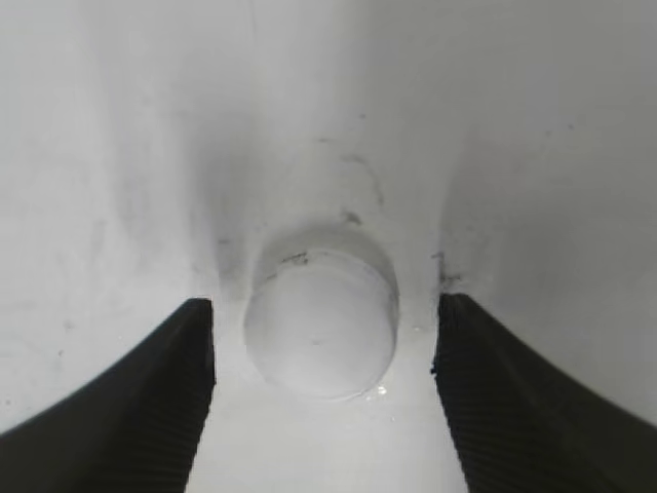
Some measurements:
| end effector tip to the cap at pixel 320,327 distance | 5 mm |
